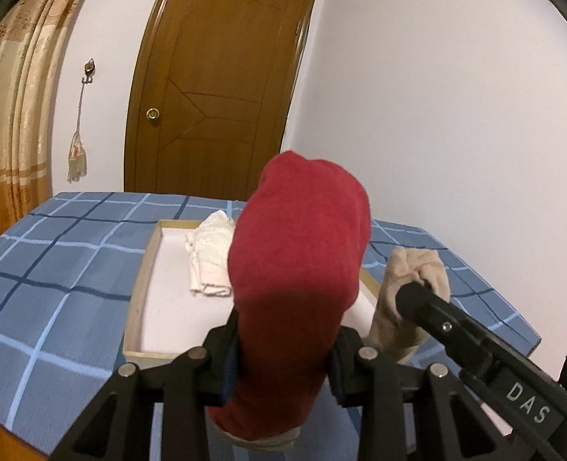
So how far away from us is point (209, 72) in this picture (centimetres)?
Answer:
101.8 cm.
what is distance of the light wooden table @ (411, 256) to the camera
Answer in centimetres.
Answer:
I don't see any light wooden table in this image.
Point to a shallow wooden tray, then give the depth in centimetres.
Answer:
(136, 305), 20.9 cm
